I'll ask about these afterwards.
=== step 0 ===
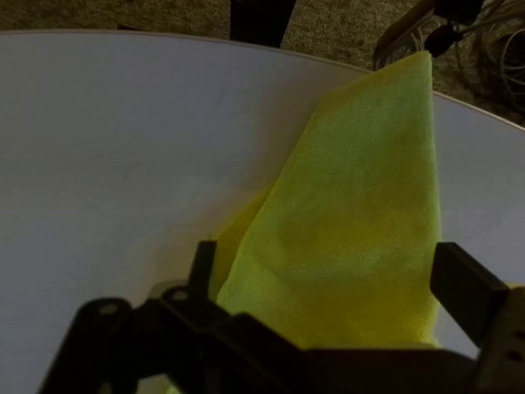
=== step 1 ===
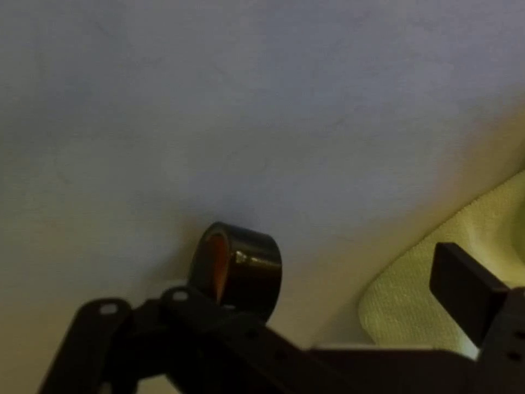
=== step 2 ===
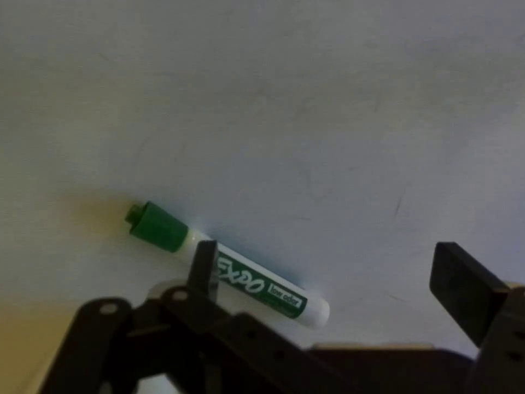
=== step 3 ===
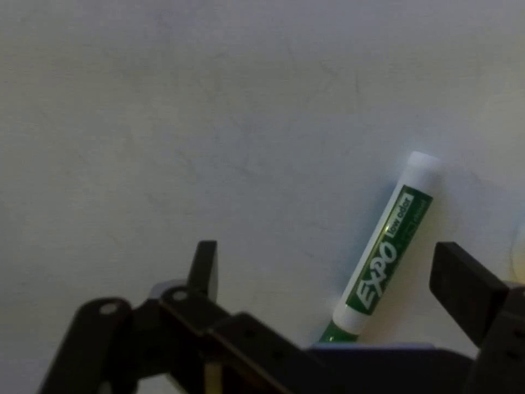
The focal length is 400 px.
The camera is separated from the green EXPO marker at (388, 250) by 189 millimeters.
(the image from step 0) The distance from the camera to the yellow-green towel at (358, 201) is 243 millimeters.
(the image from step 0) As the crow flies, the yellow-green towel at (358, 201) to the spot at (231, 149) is 83 millimeters.
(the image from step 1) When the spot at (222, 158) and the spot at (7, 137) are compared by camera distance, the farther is the spot at (222, 158).
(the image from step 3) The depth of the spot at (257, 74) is 200 millimeters.
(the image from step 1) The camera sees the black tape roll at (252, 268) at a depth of 171 millimeters.
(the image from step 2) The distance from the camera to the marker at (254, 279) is 218 millimeters.
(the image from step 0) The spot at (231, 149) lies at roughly 243 millimeters from the camera.
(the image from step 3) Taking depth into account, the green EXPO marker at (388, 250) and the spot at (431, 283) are 29 millimeters apart.
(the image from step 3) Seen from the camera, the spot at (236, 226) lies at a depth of 209 millimeters.
